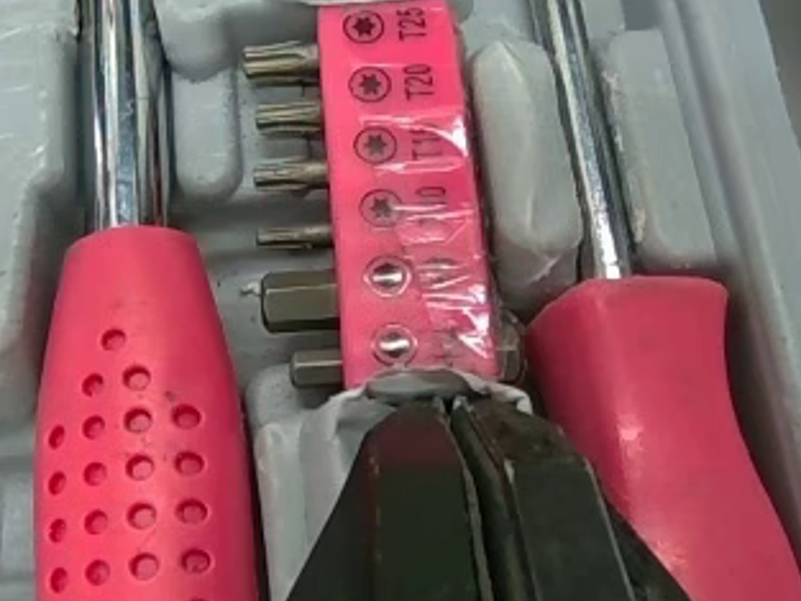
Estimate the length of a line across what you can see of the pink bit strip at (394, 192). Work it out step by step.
True span ≈ 1.7 cm
Opposite edges: (327, 197), (478, 186)
Span in pixels = √((478 - 327)² + (197 - 186)²) = 151 px
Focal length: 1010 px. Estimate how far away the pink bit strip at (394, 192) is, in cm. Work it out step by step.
Distance = focal length · true span / span in pixels = 1010 · 1.7 / 151 = 11.4 cm
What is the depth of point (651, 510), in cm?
9.6
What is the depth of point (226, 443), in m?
0.101
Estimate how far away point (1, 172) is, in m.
0.110
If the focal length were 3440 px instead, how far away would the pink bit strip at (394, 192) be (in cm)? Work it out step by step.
Distance = focal length · true span / span in pixels = 3440 · 1.7 / 151 = 38.7 cm
